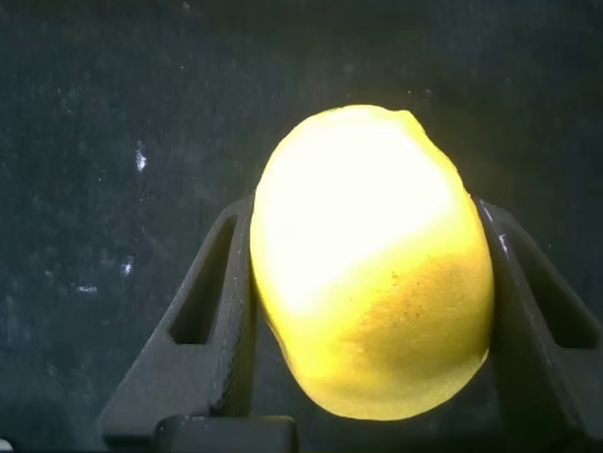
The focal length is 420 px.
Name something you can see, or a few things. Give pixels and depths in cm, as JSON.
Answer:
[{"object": "pale yellow lemon", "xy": [370, 261], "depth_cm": 9.4}]

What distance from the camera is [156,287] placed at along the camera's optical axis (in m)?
0.143

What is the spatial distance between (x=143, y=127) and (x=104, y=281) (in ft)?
0.172

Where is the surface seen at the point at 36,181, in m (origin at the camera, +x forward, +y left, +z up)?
(0.141, 0.084, 0.014)

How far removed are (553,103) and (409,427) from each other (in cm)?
11.5

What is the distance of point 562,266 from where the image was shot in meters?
0.127

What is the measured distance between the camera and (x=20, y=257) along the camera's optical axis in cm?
14.6

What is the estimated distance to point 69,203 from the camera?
0.462 ft

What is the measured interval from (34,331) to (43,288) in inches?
0.65

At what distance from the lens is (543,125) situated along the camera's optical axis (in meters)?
0.120

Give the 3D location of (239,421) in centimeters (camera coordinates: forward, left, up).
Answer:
(7.3, 1.1, -3.4)

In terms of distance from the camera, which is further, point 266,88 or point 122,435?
point 266,88

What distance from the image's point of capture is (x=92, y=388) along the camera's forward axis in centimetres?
15.3

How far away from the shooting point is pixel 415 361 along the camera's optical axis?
10.0 centimetres

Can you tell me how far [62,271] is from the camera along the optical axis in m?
0.146

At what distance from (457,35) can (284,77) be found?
51mm

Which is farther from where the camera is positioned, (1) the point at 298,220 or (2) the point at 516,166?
(2) the point at 516,166

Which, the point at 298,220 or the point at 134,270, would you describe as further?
the point at 134,270
